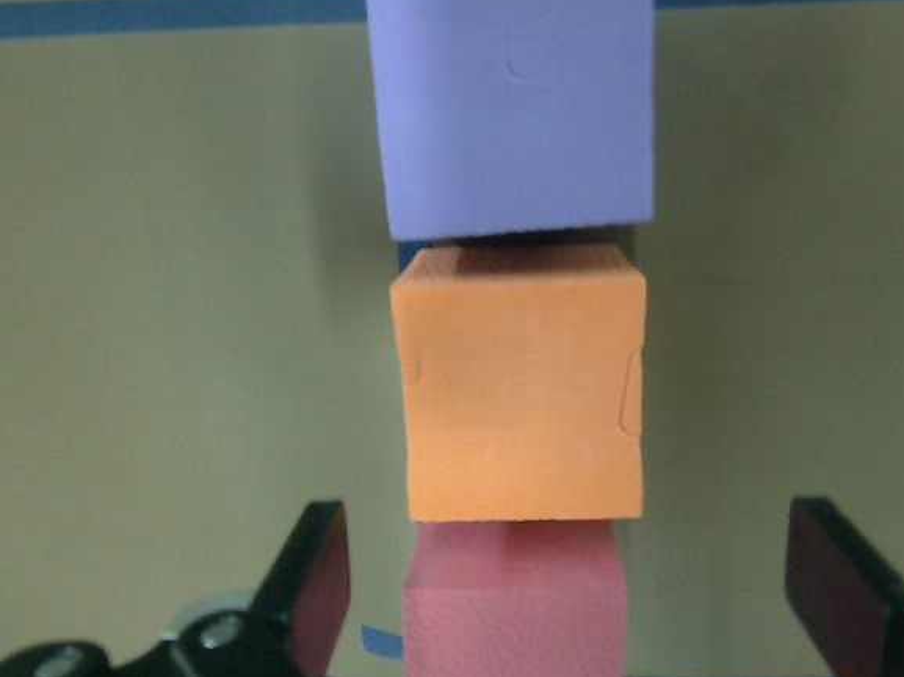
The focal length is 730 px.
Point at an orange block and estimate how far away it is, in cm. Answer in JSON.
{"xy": [520, 339], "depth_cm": 16.8}
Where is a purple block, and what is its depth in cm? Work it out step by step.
Position in the image: (513, 69)
Edge pixels: (376, 99), (652, 99)
Apparent span = 652 − 376 = 276 px
Actual span ≈ 5.9 cm
Depth = focal length × actual span ÷ apparent span = 730 × 5.9 ÷ 276 = 15.6 cm
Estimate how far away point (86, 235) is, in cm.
22.7
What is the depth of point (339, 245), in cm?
22.7
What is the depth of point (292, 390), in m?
0.24
